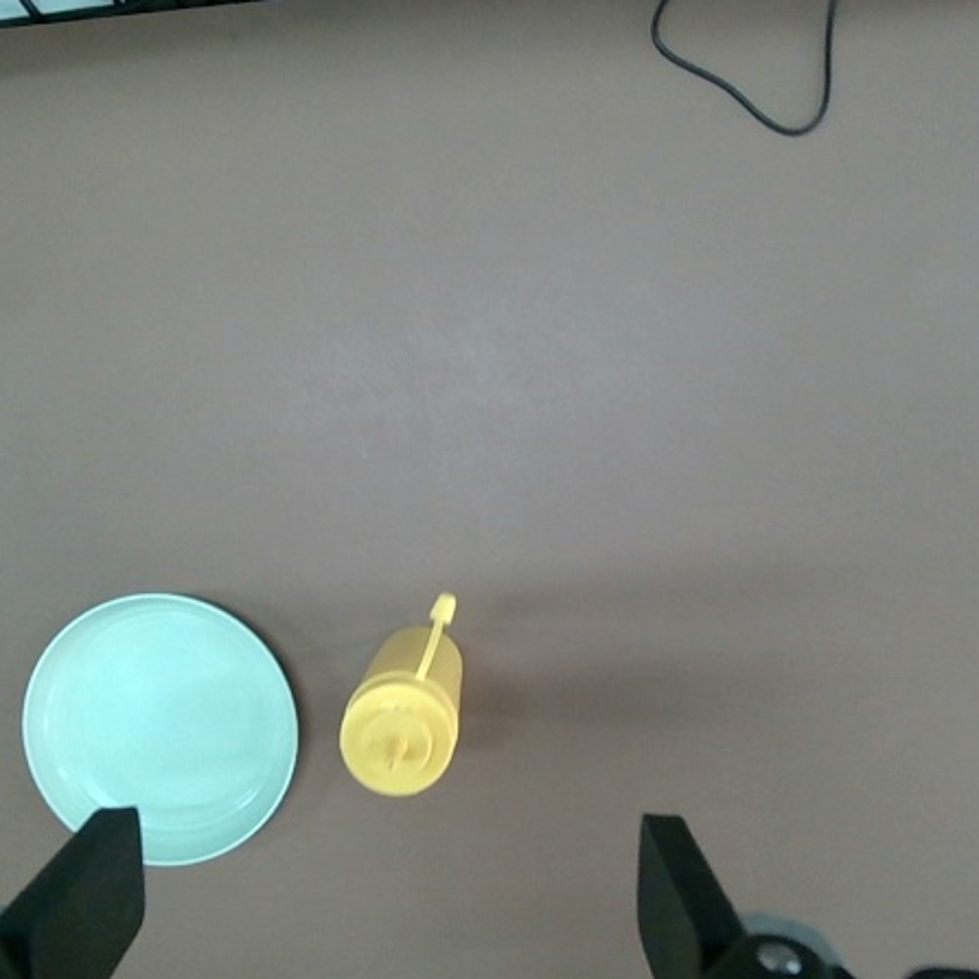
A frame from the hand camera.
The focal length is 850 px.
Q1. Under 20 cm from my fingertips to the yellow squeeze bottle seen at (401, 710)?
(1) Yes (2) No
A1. 2

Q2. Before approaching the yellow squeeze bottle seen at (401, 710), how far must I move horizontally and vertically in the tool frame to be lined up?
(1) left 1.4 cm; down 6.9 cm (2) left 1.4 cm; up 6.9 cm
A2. 1

